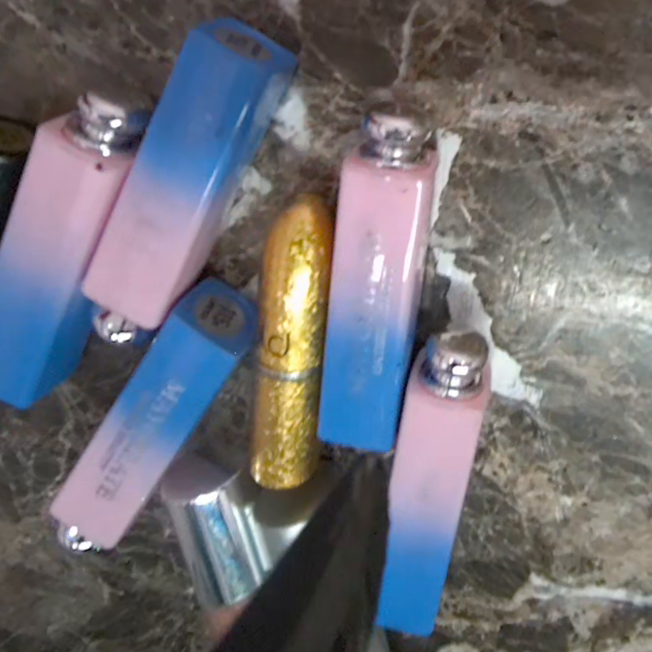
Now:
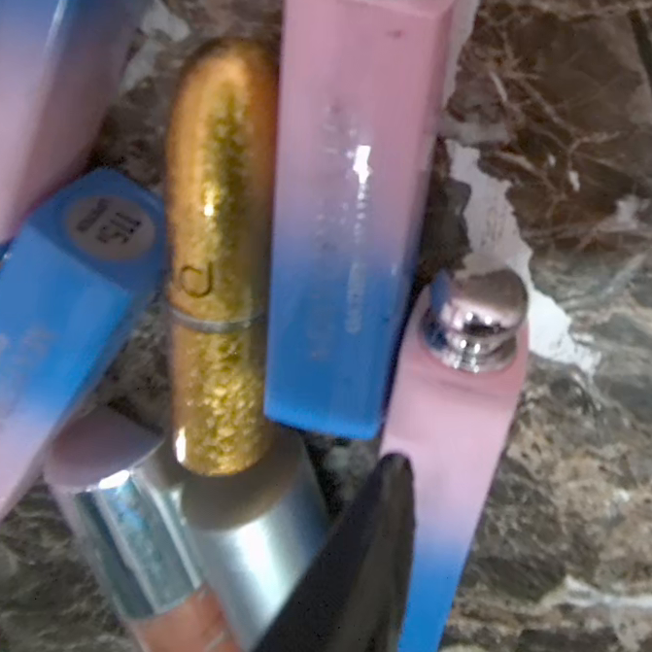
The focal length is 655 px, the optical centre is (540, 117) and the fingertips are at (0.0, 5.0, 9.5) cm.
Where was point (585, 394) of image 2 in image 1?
[534, 421]
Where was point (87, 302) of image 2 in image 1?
[206, 365]
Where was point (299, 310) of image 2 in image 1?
[343, 362]
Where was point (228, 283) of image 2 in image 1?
[299, 346]
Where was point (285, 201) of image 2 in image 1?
[336, 292]
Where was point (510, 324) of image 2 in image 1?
[477, 364]
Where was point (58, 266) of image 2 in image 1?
[190, 341]
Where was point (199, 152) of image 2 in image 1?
[284, 262]
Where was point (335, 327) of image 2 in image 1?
[366, 371]
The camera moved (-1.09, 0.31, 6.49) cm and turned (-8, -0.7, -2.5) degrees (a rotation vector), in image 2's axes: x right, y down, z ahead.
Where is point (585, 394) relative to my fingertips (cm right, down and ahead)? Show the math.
Same point in image 1: (534, 421)
Lens distortion: small, but non-square pixels can throw off triangulation
Depth by eye ~ 12.5 cm
Right of the camera ~ 0.9 cm
Down from the camera ~ 4.9 cm
From the fingertips = (right, down, depth) - fingertips = (0.9, 4.9, 12.5) - (0.0, 5.0, 9.5) = (0.9, -0.1, 3.0) cm
Between the fingers? no
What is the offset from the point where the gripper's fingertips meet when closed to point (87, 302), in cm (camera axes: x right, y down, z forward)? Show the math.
Same point in image 1: (206, 365)
Lens distortion: small
Corrected for the turn = (206, 365) rotated by (8, 0.7, 2.5) degrees = (221, 250)
Shift in x = 221 - 87 = 134 px
Pixels from centre = 221 - 540 = -319 px
Depth = (focal length * move right - pixels from centre * move ahead) / shift = (655 * (-1.09) - (-319) * 6.49) / 134 = (-713.95 - (-2070.31)) / 134 = 1356.36 / 134 = 10.1 cm
Right of the camera ~ -7.0 cm
Down from the camera ~ 2.7 cm
From the fingertips = (right, down, depth) - fingertips = (-7.0, 2.7, 10.1) - (0.0, 5.0, 9.5) = (-7.0, -2.3, 0.6) cm
Between the fingers? no
